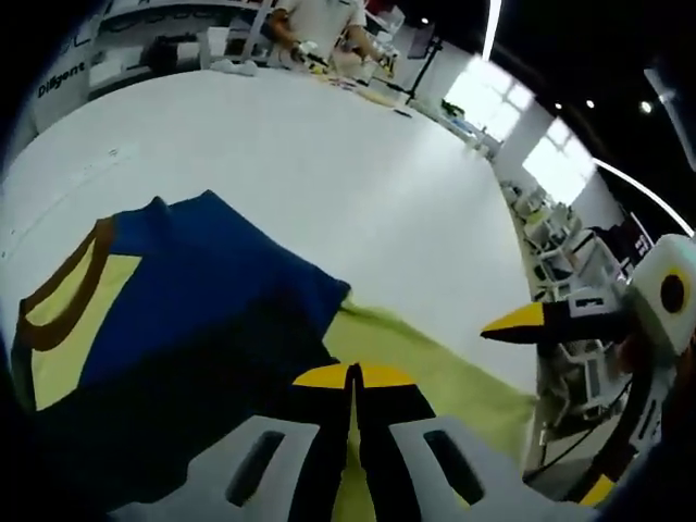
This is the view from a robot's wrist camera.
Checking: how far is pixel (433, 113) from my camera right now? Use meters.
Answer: About 2.432 m.
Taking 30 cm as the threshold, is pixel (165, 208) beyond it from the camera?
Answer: Nope.
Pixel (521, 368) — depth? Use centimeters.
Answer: About 19.2 cm.
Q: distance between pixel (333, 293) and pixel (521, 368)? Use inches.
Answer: About 9.2 in.
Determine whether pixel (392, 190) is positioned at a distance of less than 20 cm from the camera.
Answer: Nope.
